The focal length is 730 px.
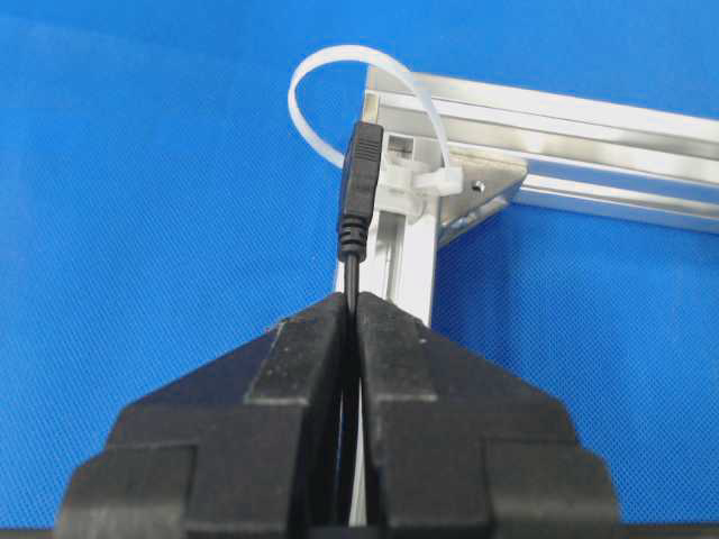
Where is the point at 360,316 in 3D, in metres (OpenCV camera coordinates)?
(0.001, 0.007, 0.141)

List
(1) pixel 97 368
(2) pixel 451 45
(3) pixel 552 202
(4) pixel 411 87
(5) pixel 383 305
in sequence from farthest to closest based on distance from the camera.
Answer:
(2) pixel 451 45
(3) pixel 552 202
(1) pixel 97 368
(4) pixel 411 87
(5) pixel 383 305

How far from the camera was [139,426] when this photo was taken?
0.281 ft

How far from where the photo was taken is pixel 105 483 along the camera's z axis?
78mm

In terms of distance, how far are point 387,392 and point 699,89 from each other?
24.5 centimetres

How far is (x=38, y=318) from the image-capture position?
0.741ft

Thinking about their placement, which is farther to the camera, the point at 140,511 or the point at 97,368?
the point at 97,368

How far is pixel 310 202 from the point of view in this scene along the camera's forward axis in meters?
0.250

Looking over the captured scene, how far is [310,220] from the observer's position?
24.7 centimetres

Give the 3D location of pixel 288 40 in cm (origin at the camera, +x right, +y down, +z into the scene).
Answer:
(-2.6, -9.2, 28.0)

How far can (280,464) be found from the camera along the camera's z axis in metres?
0.083

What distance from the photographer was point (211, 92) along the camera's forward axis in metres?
0.266

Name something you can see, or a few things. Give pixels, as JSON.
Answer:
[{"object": "thin black wire", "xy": [352, 270]}]

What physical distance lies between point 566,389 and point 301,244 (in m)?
0.097

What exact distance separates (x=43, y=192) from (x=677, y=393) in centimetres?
21.7

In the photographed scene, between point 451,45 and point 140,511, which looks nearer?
point 140,511

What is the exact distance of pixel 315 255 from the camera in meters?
0.241

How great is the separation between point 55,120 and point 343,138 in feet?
0.332
